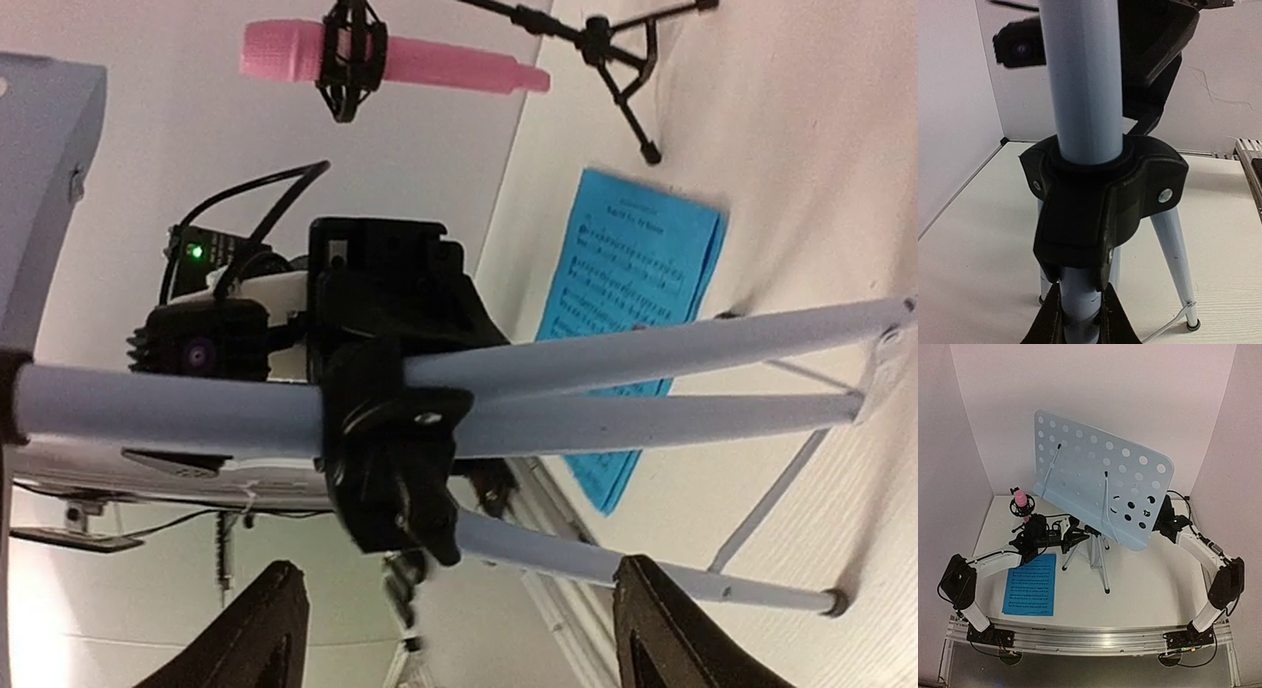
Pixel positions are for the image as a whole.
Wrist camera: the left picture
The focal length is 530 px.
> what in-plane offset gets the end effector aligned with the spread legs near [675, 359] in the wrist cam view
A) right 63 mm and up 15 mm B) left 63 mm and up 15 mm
A
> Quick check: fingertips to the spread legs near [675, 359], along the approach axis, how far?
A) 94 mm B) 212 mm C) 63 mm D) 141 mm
C
